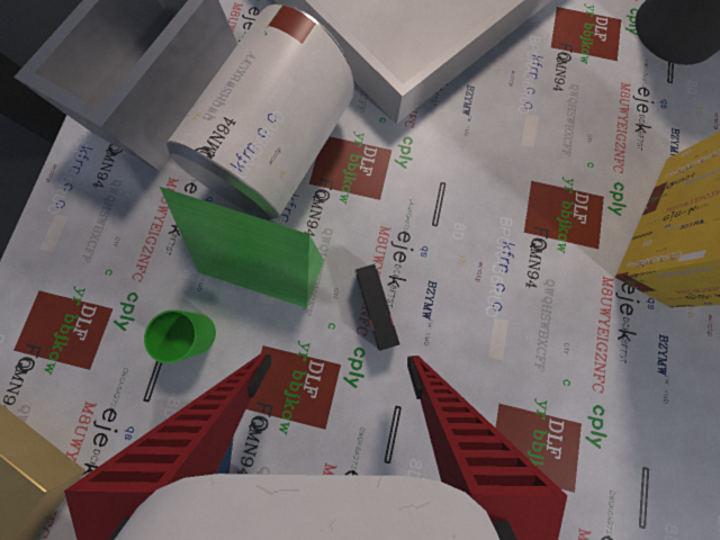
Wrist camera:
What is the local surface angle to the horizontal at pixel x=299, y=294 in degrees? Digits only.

61

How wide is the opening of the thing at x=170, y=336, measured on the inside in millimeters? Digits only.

30

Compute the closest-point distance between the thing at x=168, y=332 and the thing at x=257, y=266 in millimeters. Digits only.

27

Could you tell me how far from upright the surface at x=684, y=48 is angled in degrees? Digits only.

0

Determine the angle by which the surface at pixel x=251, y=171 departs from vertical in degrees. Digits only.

48

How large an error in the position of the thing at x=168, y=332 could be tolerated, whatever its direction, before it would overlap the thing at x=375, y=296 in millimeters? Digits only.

104

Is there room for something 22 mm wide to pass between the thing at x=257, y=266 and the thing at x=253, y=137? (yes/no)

No.

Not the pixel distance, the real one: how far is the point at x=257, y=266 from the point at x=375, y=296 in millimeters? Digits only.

78

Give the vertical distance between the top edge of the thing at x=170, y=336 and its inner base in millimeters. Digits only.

22

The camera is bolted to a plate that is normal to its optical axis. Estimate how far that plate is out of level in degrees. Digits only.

10

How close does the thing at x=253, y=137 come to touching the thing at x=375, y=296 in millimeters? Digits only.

61

